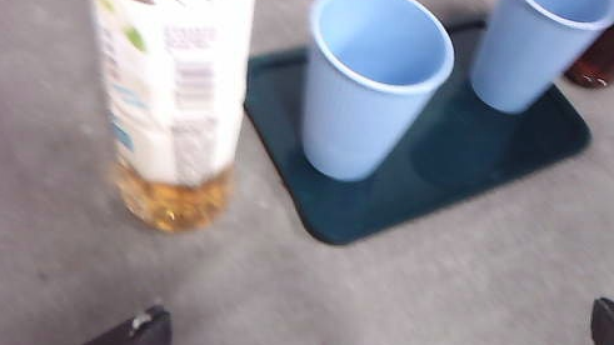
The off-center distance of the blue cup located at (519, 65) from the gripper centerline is ten centimetres right.
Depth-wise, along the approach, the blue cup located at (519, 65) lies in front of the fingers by thirty-three centimetres.
